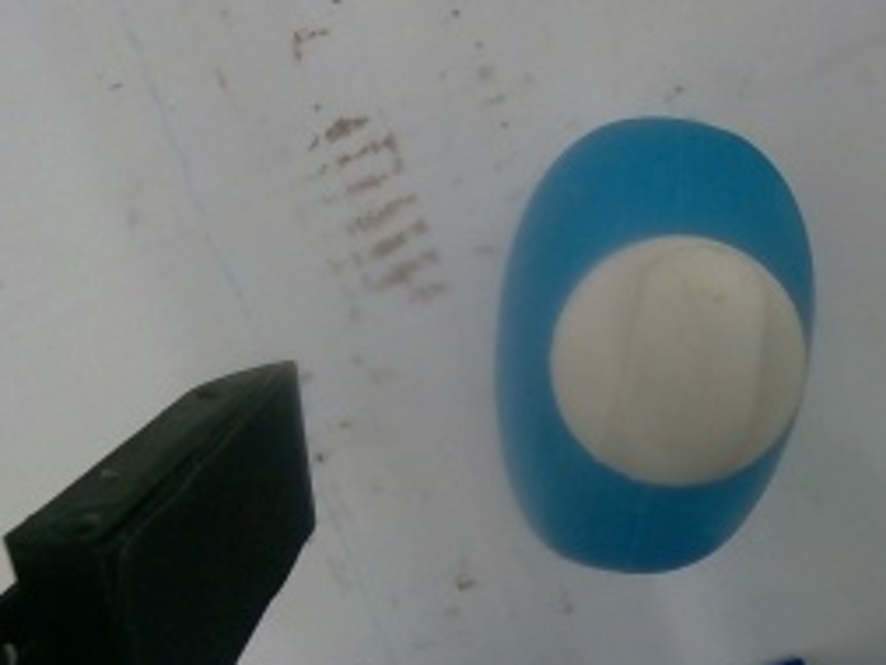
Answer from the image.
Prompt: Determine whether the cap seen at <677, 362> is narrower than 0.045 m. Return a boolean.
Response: True

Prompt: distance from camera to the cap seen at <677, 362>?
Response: 92 mm

